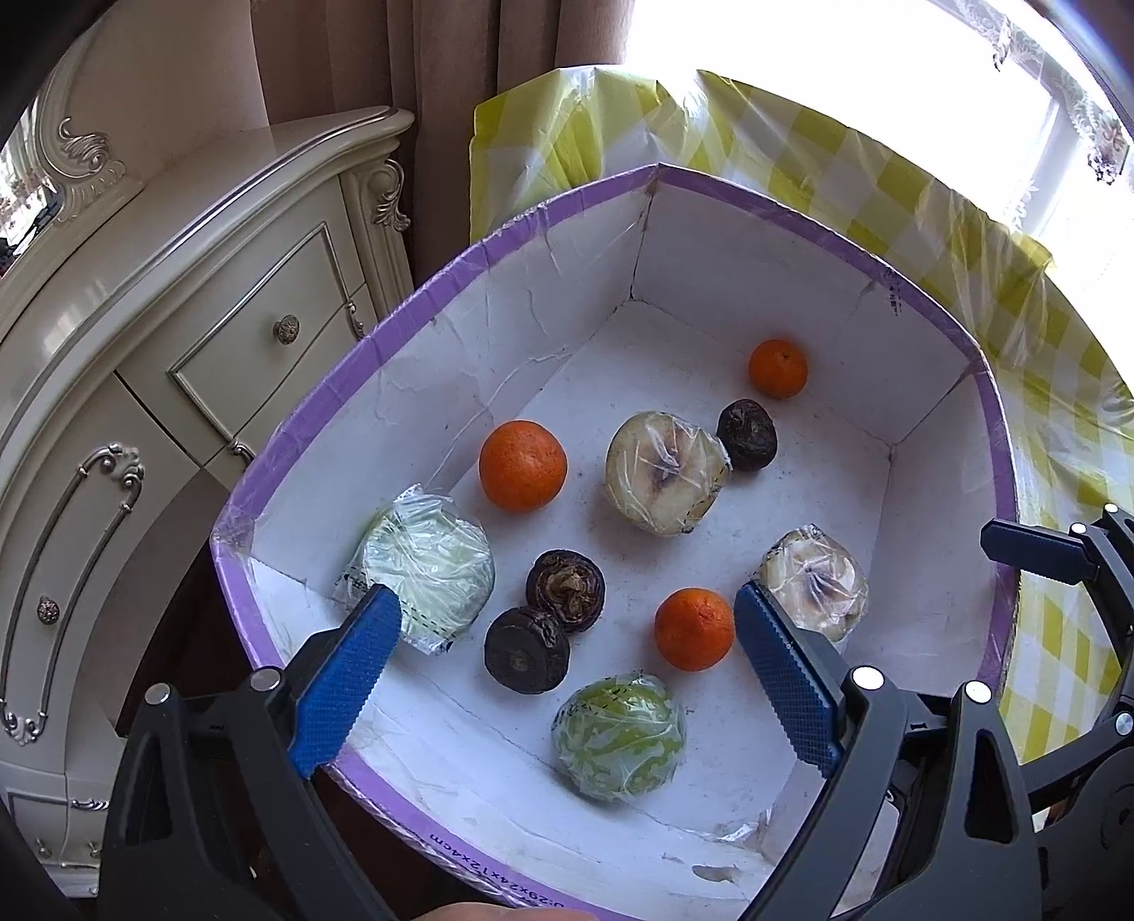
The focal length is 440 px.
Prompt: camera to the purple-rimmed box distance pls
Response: 0.311 metres.

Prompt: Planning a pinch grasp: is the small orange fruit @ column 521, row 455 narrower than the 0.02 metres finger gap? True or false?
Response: False.

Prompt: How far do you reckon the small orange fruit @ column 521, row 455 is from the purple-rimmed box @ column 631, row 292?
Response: 0.181 metres.

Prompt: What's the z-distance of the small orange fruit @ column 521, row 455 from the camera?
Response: 0.204 metres.

